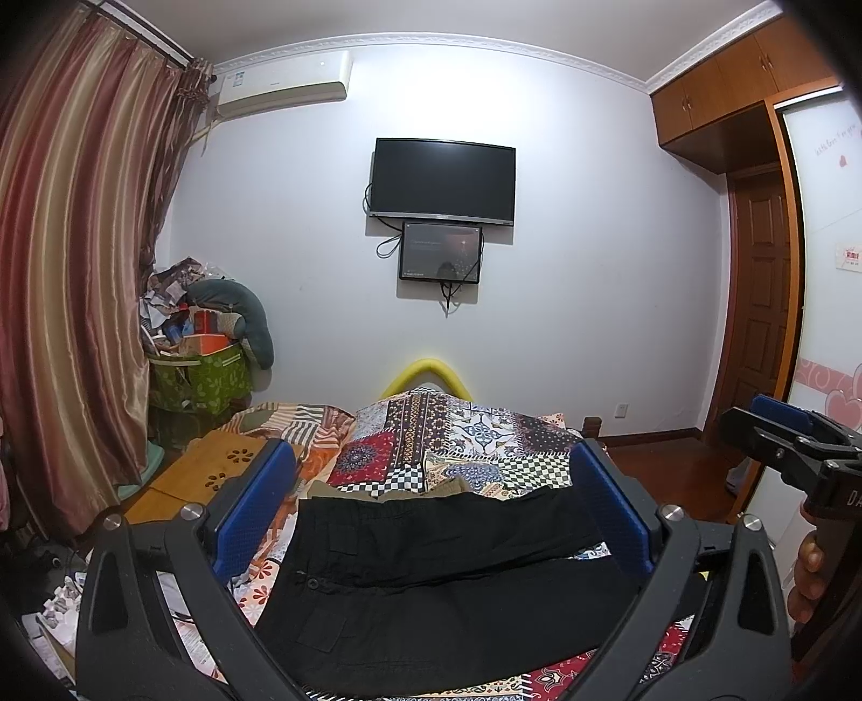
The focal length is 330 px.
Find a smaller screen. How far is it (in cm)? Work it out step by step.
Location: (439, 252)
Edges: (398, 250), (480, 256)
Size in the image = sqrt((480 - 398)^2 + (256 - 250)^2) = 82 px
Physical size: about 40.2 cm
Depth = focal length * physical size / size in the image = 330 * 40.2 / 82 = 161.8 cm
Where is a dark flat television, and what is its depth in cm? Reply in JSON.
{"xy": [442, 180], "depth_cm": 150.7}
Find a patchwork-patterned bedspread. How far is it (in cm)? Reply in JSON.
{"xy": [474, 441], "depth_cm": 86.2}
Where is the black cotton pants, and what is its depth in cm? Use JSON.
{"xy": [446, 582], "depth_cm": 38.5}
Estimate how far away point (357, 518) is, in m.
0.517
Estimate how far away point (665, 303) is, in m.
1.737
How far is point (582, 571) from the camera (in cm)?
37.9
